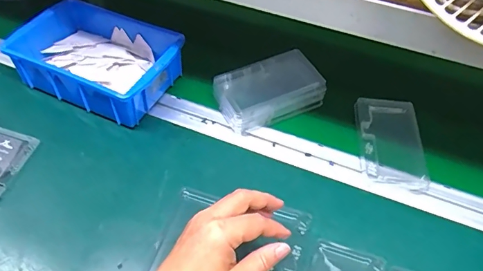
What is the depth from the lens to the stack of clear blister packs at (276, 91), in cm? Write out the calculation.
Edges: (219, 108), (319, 73)
Physical span parallel to the image plane ≈ 14.0 cm
Span in the image = √((319 - 219)² + (108 - 73)²) = 106 px
Focal length ≈ 420 px
Distance from the camera = focal length × physical span / span in the image = 420 × 14.0 / 106 = 55.5 cm
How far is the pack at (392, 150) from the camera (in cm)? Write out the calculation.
Edges: (387, 100), (397, 186)
Physical span parallel to the image plane ≈ 10.7 cm
Span in the image = √((397 - 387)² + (186 - 100)²) = 87 px
Distance from the camera = focal length × physical span / span in the image = 420 × 10.7 / 87 = 51.7 cm
